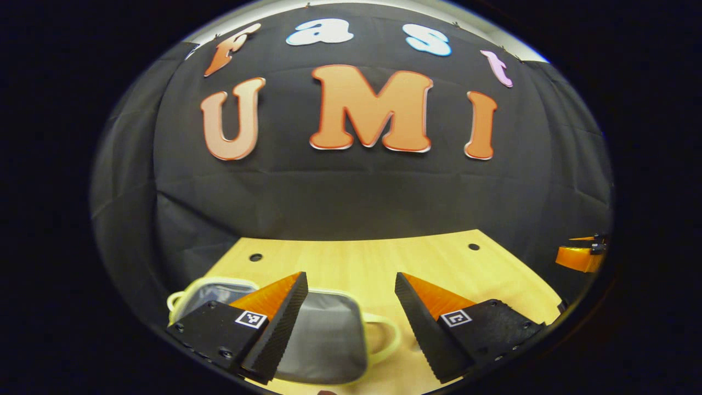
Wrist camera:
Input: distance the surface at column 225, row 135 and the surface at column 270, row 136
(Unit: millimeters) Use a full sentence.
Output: The segment joining the surface at column 225, row 135 and the surface at column 270, row 136 has a length of 181 mm.
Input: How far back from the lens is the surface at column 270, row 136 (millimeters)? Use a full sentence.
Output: The surface at column 270, row 136 has a depth from the camera of 462 mm.
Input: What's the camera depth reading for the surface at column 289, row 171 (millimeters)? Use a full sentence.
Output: From the viewpoint of this photo, the surface at column 289, row 171 is 523 mm away.
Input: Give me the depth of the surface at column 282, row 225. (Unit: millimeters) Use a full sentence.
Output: Measured from the camera, the surface at column 282, row 225 is 618 mm away.
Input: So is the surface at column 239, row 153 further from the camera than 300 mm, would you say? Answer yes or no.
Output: Yes
